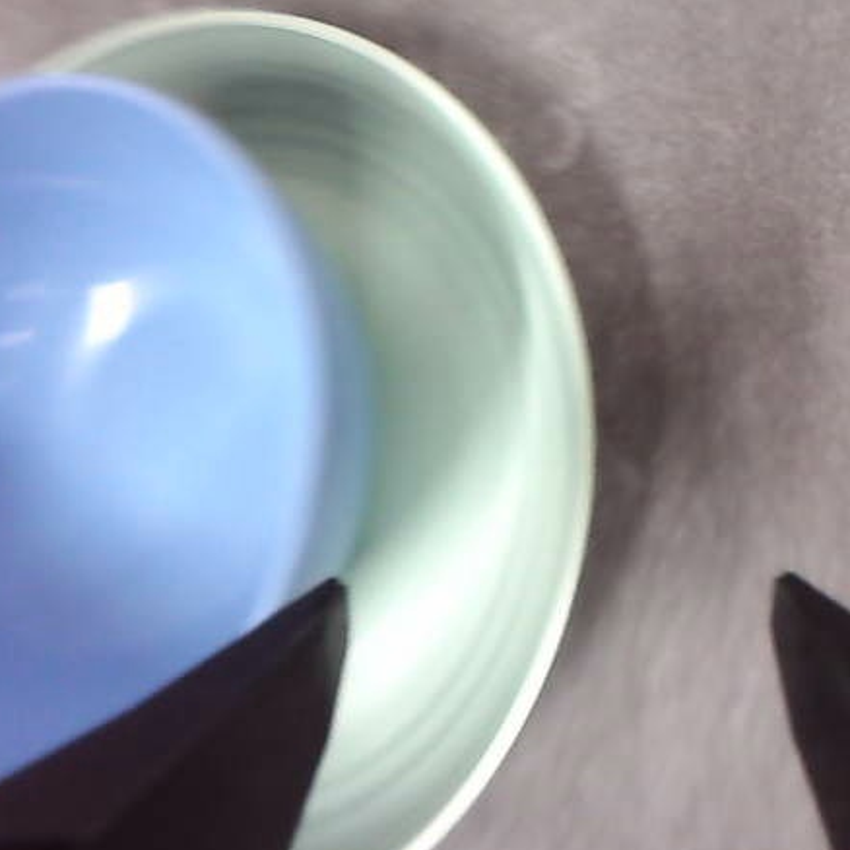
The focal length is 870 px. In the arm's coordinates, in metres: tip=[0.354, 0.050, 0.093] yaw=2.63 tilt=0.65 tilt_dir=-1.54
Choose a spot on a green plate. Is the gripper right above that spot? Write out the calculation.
Green plate: at (400, 185)
Going straight down, the gripper lands at: (669, 588)
Gap right in the image ≈ -0.061 m
Gap up in the image ≈ 0.092 m
Image right, in the arm's axes = (cos(yaw), sin(yaw)) = (cos(2.63), sin(2.63)) = (-0.872, 0.490)
Image up, in the arm's axes = (-sin(yaw), cos(yaw)) = (-0.490, -0.872)
Move = gap right * image right + gap up * image up = -0.061 * (-0.872, 0.490) + 0.092 * (-0.490, -0.872) = (0.008, -0.110) m
New position = tip + move = (0.354, 0.050) + (0.008, -0.110) = (0.362, -0.060) m
Length of the move = sqrt(0.008^2 + (-0.110)^2) = 0.110 m
Lined up (within 0.02 m)? 0.110 >= 0.02, so no
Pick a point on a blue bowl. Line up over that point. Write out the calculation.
Blue bowl: at (146, 408)
Going straight down, the gripper lands at: (669, 588)
Gap right in the image ≈ -0.129 m
Gap up in the image ≈ 0.041 m
Image right, in the arm's axes = (cos(yaw), sin(yaw)) = (cos(2.63), sin(2.63)) = (-0.872, 0.490)
Image up, in the arm's axes = (-sin(yaw), cos(yaw)) = (-0.490, -0.872)
Move = gap right * image right + gap up * image up = -0.129 * (-0.872, 0.490) + 0.041 * (-0.490, -0.872) = (0.092, -0.099) m
New position = tip + move = (0.354, 0.050) + (0.092, -0.099) = (0.446, -0.049) m
Length of the move = sqrt(0.092^2 + (-0.099)^2) = 0.135 m
Already lined up (within 0.02 m)? 0.135 >= 0.02, so no
